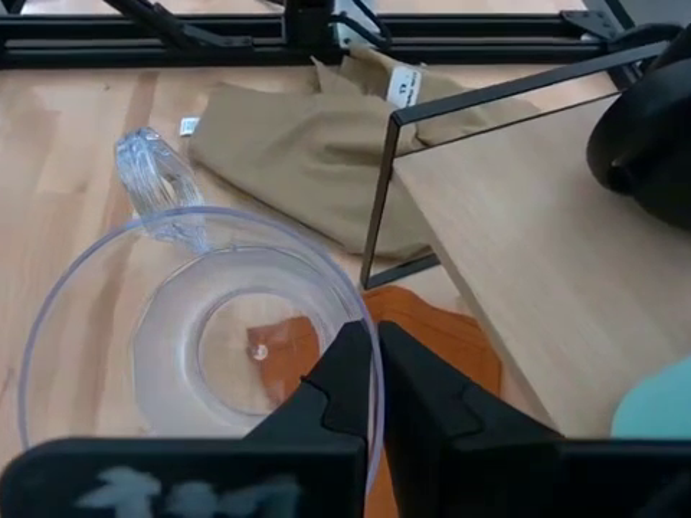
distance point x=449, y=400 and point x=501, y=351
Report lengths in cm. Approximately 17.2 cm.
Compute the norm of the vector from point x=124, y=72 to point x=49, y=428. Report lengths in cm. Roughly 38.7 cm.
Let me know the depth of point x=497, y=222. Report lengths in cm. The camera is 25.9 cm from point x=497, y=222.
